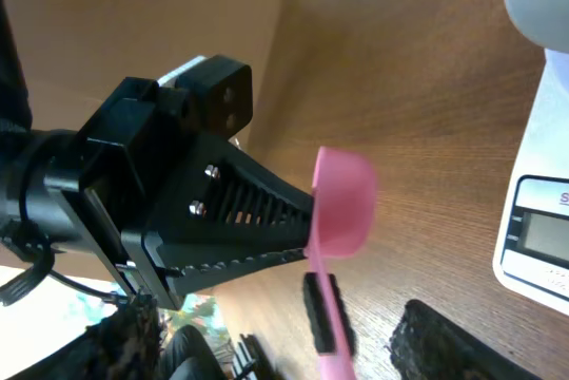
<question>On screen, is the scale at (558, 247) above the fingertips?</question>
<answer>yes</answer>
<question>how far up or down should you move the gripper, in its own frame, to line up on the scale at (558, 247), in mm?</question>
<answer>down by 23 millimetres</answer>
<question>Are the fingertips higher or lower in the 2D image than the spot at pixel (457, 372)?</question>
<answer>higher</answer>
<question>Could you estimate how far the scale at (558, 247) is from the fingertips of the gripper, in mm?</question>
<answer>roughly 151 millimetres</answer>
